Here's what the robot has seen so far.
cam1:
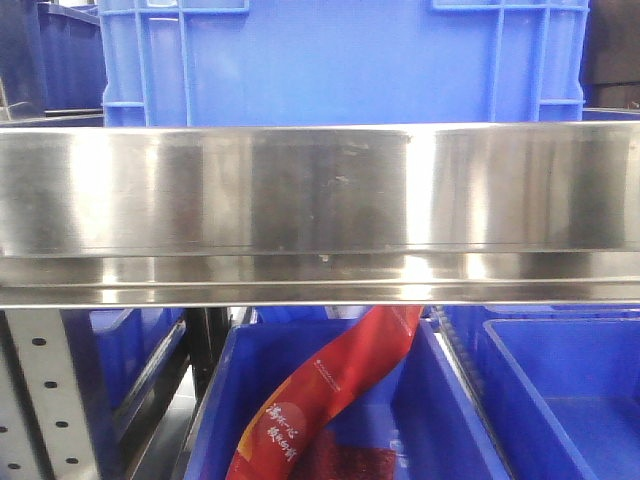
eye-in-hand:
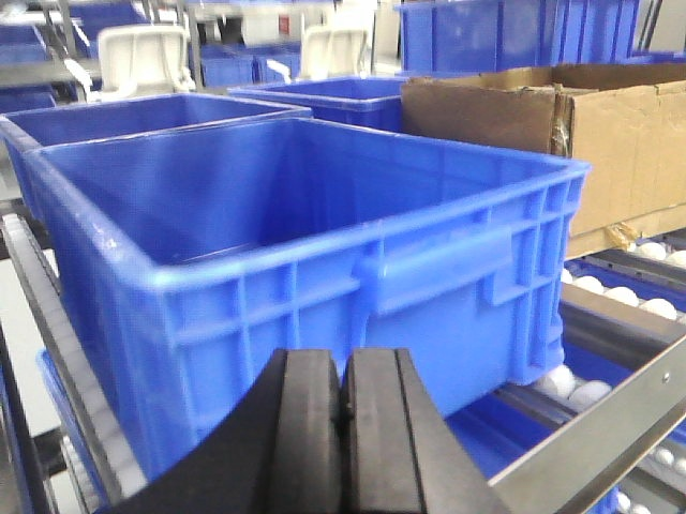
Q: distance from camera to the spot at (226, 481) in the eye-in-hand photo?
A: About 7.1 cm.
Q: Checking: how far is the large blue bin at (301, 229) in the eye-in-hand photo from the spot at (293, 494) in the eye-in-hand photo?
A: About 60.2 cm.
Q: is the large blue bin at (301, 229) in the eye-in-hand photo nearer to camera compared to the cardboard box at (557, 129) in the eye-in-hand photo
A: No.
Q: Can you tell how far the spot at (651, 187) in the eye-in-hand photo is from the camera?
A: About 62.2 cm.
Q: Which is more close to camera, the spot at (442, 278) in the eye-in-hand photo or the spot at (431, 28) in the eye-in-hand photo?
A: The spot at (442, 278) in the eye-in-hand photo.
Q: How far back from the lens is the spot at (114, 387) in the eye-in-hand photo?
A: About 35.8 cm.
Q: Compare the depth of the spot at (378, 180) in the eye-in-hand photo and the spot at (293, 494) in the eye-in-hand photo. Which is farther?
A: The spot at (378, 180) in the eye-in-hand photo.
